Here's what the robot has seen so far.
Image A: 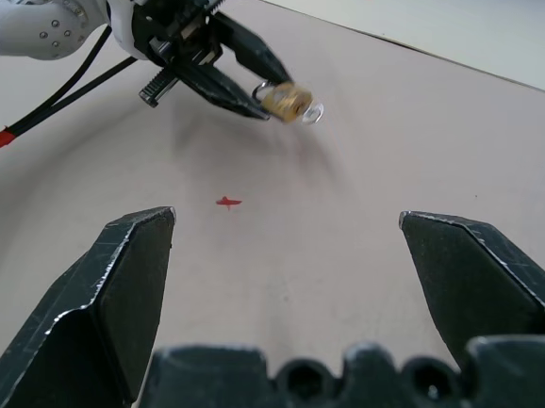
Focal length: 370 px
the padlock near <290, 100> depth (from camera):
22.6 cm
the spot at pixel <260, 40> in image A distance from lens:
25.2 cm
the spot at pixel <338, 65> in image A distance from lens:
32.5 cm
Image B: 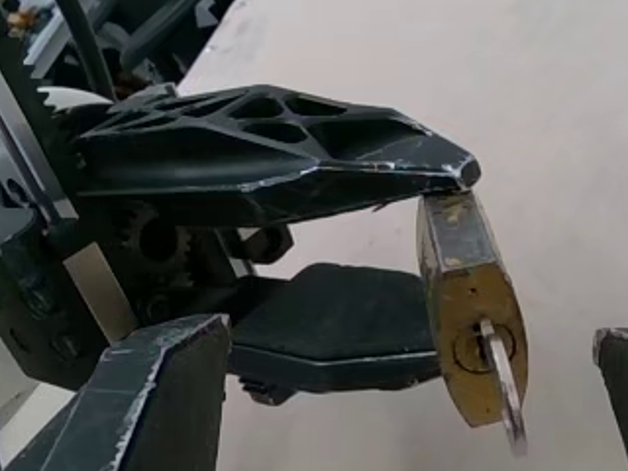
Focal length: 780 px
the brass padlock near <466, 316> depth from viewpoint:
9.2 cm
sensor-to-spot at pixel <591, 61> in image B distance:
28.6 cm
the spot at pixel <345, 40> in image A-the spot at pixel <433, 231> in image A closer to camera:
the spot at pixel <433, 231> in image A
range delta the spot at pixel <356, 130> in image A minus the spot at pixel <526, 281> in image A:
19.9 cm
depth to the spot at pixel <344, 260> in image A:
19.4 cm
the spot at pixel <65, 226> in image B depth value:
13.4 cm
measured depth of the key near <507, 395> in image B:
8.8 cm
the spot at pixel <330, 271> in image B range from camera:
15.2 cm
